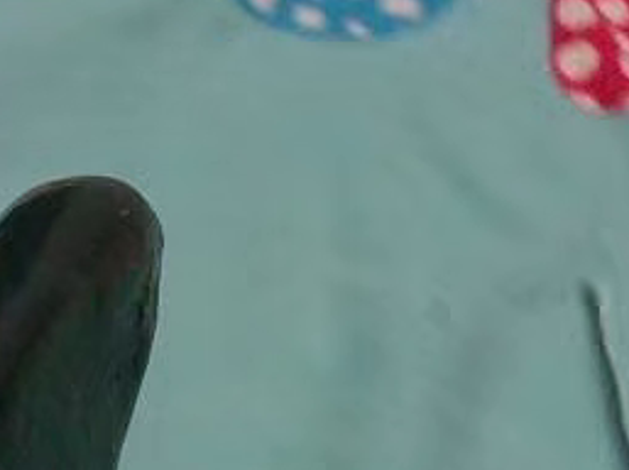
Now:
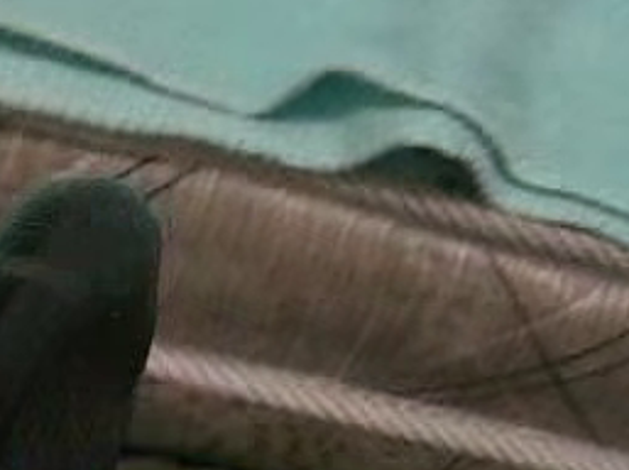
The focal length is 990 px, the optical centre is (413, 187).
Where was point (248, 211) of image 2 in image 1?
out of view
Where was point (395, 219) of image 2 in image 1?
out of view
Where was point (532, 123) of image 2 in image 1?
out of view
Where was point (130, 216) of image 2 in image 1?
on the gripper
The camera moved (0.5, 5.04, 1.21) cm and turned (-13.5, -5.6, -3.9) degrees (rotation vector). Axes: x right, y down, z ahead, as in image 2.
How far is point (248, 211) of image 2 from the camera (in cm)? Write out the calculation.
Same point in image 1: out of view, so can't triangulate
Estimated depth ≈ 25.7 cm
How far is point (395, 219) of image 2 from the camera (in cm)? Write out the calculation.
Same point in image 1: out of view, so can't triangulate
Estimated depth ≈ 26.1 cm
